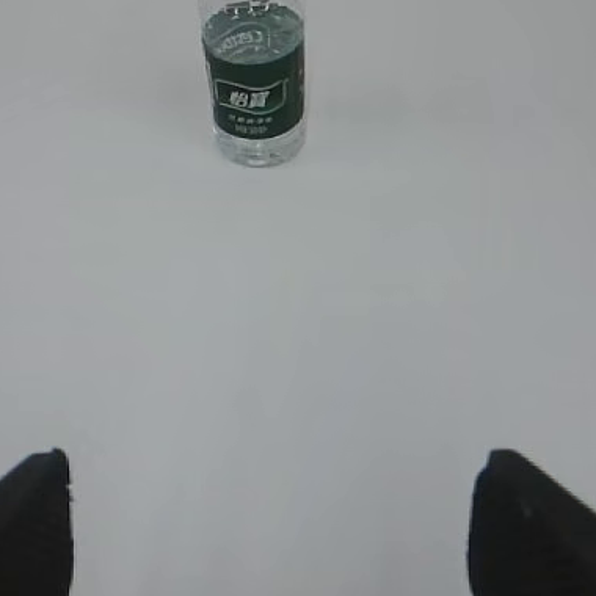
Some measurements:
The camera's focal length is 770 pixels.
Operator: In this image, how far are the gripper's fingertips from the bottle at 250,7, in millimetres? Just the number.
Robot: 348
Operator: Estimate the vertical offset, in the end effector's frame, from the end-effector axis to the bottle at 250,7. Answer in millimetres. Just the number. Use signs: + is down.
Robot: -53
